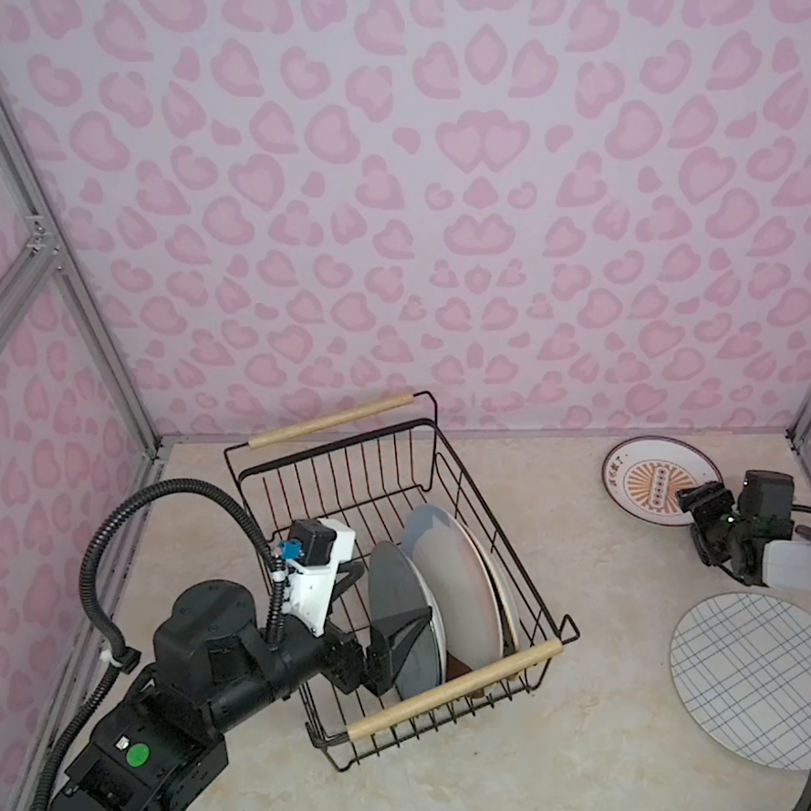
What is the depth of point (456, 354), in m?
1.134
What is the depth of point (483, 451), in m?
1.209
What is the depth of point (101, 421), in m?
1.120
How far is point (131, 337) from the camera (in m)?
1.099
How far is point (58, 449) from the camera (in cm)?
100.5
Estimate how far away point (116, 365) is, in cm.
111.7
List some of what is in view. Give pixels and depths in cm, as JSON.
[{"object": "white star cartoon plate", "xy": [497, 589], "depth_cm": 78.5}, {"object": "pastel abstract pattern plate", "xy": [464, 569], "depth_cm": 80.7}]
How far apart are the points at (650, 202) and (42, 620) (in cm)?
103.3
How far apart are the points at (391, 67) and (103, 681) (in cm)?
75.2
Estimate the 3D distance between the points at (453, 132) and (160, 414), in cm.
70.3
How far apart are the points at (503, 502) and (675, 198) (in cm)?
51.9
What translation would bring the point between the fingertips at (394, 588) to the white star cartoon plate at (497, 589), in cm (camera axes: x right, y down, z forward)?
11.0, 1.9, 13.2
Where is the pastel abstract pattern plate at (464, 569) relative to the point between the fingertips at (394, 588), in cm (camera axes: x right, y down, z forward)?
7.3, -0.1, 15.4
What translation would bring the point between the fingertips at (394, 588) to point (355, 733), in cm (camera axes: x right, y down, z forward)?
-4.2, 15.2, 4.0
